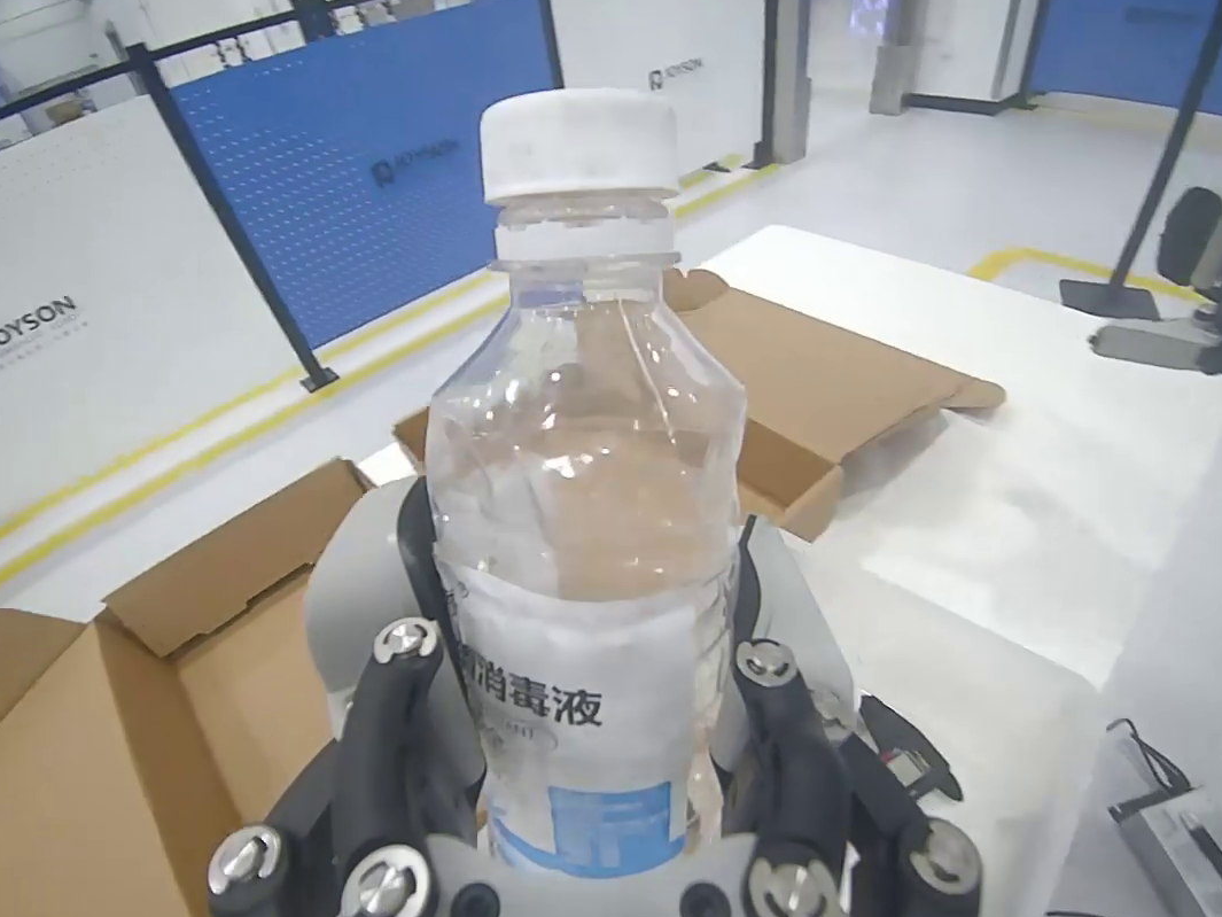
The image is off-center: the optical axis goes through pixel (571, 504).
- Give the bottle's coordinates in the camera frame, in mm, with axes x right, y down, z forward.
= (-1, -13, 91)
